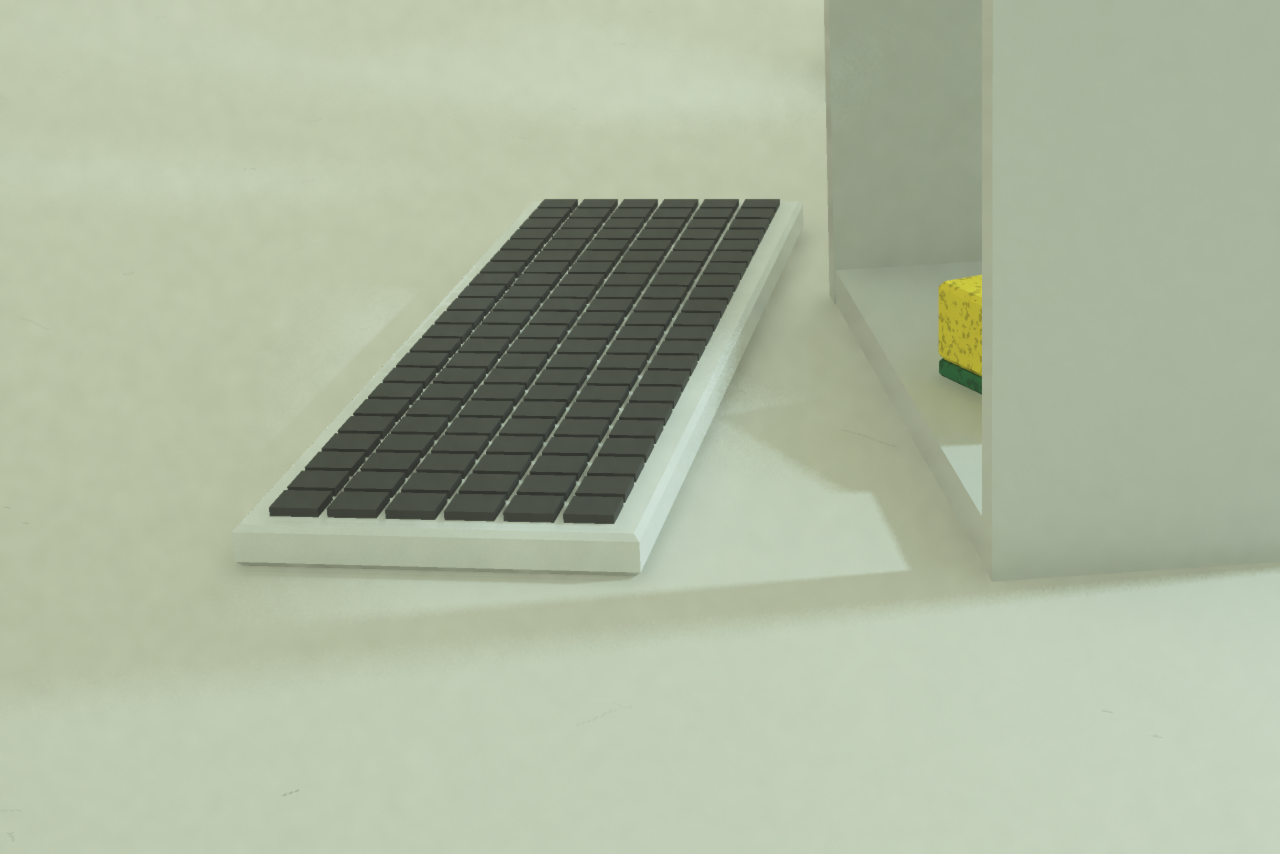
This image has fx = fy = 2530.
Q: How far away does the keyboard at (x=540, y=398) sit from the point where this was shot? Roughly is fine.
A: 35 in.
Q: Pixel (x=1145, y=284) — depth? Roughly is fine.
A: 29 in.
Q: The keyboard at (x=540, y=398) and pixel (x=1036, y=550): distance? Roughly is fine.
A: 8 in.
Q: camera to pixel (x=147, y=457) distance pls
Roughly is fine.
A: 36 in.
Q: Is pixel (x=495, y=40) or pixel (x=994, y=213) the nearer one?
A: Pixel (x=994, y=213).
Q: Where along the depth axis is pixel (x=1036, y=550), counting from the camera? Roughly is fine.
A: 30 in.
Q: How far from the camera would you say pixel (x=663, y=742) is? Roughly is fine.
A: 26 in.
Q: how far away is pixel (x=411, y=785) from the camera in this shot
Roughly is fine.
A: 25 in.
